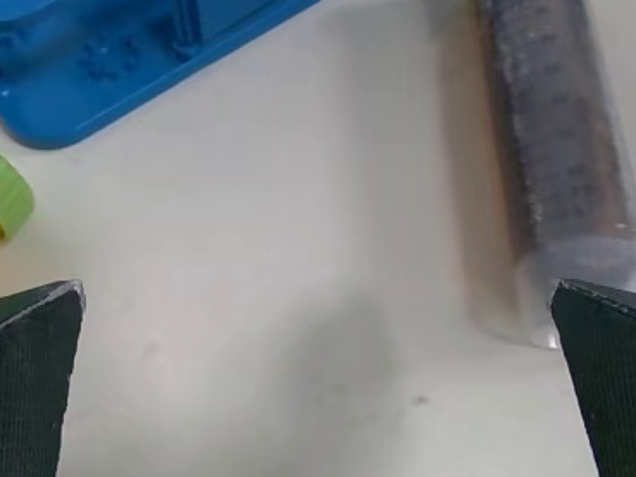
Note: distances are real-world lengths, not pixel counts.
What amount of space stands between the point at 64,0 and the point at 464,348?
4.68 inches

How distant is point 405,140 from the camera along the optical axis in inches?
7.22

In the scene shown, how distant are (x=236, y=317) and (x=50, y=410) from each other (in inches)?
2.90

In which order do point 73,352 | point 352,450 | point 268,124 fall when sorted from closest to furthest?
point 73,352
point 352,450
point 268,124

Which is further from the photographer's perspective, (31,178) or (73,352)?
(31,178)

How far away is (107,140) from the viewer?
0.601 feet

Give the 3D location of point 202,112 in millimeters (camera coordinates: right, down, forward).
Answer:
(-32, -35, 188)

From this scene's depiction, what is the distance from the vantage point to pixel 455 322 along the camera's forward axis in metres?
0.158

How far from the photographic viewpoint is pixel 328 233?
169 millimetres

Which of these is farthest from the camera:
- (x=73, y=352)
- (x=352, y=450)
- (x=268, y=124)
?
(x=268, y=124)

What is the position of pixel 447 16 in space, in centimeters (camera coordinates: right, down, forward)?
(3.8, -6.6, 20.7)

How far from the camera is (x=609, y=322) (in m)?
0.091

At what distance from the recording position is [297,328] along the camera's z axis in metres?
0.156

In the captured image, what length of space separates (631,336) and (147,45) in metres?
0.150

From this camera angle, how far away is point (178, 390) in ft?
0.486

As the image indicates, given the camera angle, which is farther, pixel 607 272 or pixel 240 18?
pixel 240 18

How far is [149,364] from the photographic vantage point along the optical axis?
0.151 m

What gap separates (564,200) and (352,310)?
0.052 meters

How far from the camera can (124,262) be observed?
0.164 m

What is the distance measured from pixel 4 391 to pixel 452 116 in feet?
0.475

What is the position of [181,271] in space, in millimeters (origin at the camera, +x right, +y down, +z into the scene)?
(-33, 8, 163)

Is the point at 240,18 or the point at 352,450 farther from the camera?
the point at 240,18

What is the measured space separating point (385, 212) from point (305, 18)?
0.071 m
